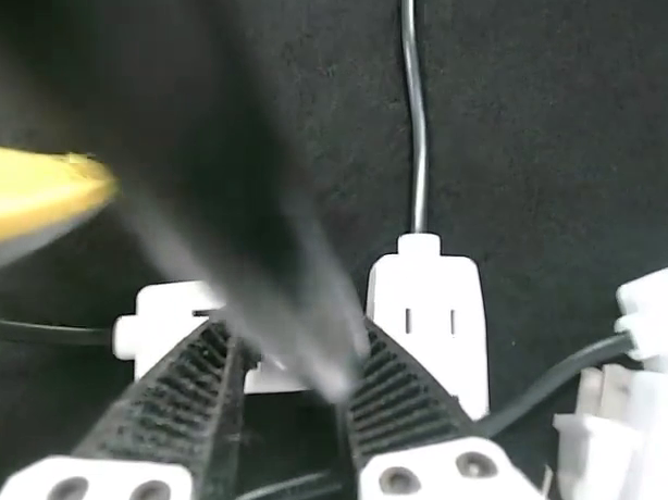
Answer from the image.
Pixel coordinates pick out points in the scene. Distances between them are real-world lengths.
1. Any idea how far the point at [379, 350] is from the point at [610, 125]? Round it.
around 11 cm
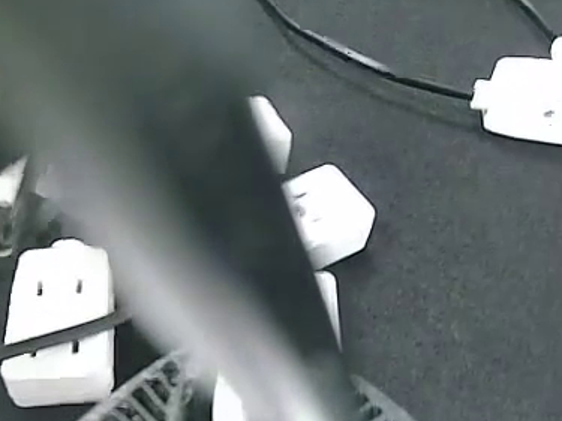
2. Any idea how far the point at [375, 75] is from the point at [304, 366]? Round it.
around 21 cm
